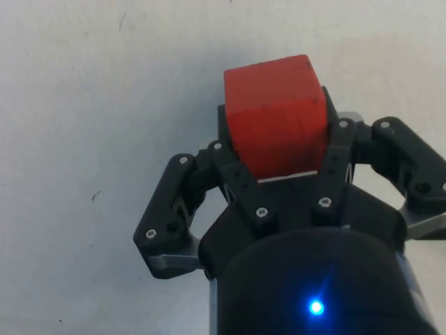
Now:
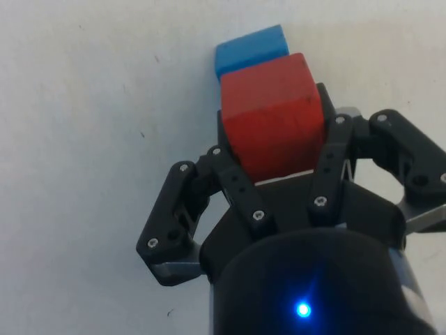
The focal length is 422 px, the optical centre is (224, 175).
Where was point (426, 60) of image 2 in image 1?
out of view
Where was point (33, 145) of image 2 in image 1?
out of view
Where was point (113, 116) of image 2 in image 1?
out of view
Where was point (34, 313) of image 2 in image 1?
out of view
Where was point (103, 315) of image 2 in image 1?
[9, 193]
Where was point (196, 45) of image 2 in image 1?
out of view
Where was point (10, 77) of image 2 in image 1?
out of view
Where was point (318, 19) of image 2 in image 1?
out of view
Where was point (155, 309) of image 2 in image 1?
[77, 189]
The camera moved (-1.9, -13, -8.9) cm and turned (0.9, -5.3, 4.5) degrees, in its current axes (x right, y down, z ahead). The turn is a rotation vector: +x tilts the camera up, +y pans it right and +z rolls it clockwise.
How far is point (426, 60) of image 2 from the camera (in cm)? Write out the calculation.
Same point in image 1: out of view, so can't triangulate
Depth ≈ 32.8 cm
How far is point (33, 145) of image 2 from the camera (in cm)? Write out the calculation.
Same point in image 1: out of view, so can't triangulate
Depth ≈ 37.6 cm
